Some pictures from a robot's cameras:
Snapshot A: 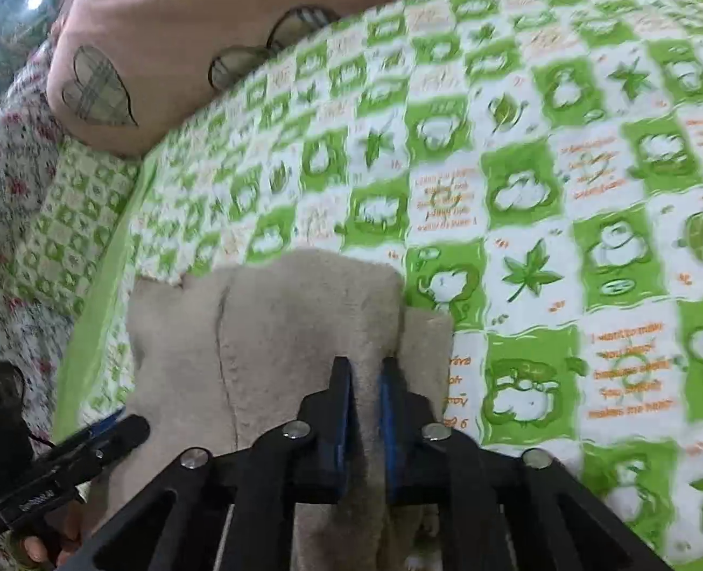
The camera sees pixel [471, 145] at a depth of 15.8 centimeters.
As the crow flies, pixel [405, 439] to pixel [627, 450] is 8.0 centimeters.
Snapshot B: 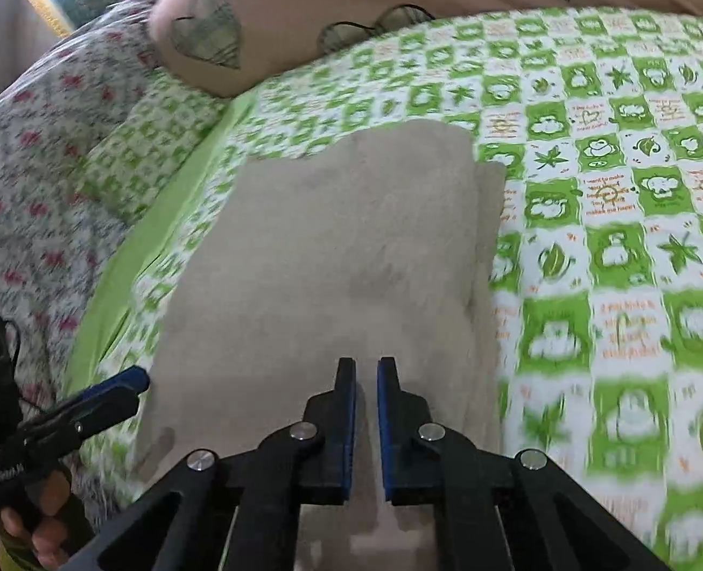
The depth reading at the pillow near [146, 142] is 55.2 centimeters.
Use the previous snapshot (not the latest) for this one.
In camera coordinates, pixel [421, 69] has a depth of 19.3 centimeters.
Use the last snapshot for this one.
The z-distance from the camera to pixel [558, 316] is 14.5 centimeters.
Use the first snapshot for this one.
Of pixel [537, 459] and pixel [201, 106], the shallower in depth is pixel [537, 459].
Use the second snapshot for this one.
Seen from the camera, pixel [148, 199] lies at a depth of 57.7 centimeters.
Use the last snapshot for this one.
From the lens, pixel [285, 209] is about 22.3 centimeters away.
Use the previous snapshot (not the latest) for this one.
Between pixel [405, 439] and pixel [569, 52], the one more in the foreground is pixel [405, 439].
